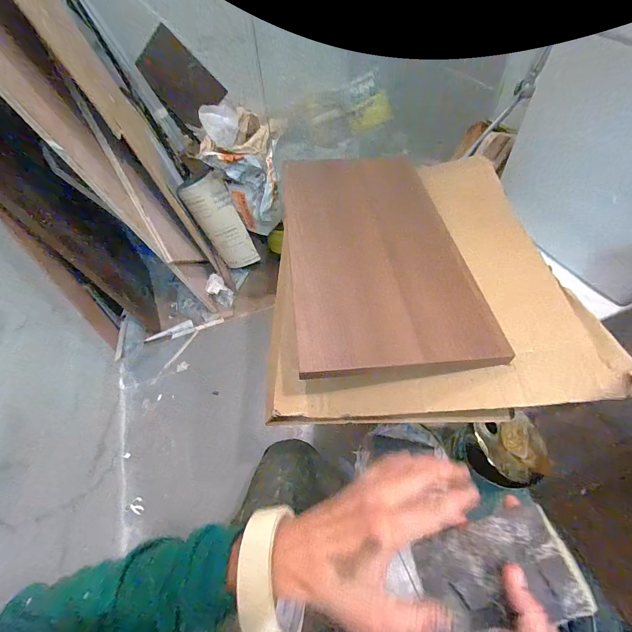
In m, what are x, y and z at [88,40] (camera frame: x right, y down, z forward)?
(-0.748, -0.907, 1.063)

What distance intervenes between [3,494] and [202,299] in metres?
0.717

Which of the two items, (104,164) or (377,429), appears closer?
(377,429)

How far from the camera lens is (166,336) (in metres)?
1.122

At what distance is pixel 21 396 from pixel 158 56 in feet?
4.390

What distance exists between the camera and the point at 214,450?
0.898 m

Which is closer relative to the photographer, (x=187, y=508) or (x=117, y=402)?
(x=187, y=508)

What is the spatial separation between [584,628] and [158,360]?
1.228m

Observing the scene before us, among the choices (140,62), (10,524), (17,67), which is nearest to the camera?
(10,524)

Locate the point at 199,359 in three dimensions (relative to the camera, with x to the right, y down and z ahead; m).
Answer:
(-0.384, 0.143, 1.061)

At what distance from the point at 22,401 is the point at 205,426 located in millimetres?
445

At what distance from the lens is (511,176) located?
0.713 meters

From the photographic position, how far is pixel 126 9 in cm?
114.3

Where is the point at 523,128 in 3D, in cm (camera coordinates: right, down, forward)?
(42.6, -38.7, 66.4)

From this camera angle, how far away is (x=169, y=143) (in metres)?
1.327

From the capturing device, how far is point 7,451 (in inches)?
21.28

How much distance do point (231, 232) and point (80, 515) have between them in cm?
89.1

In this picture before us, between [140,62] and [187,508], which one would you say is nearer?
[187,508]

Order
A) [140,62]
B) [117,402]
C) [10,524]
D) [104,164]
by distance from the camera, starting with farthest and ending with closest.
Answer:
[140,62]
[117,402]
[104,164]
[10,524]

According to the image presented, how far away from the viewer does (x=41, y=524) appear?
22.09 inches

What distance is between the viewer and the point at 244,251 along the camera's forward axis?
1213 mm

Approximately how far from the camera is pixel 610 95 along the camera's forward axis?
20.82 inches

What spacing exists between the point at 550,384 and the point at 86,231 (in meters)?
1.161
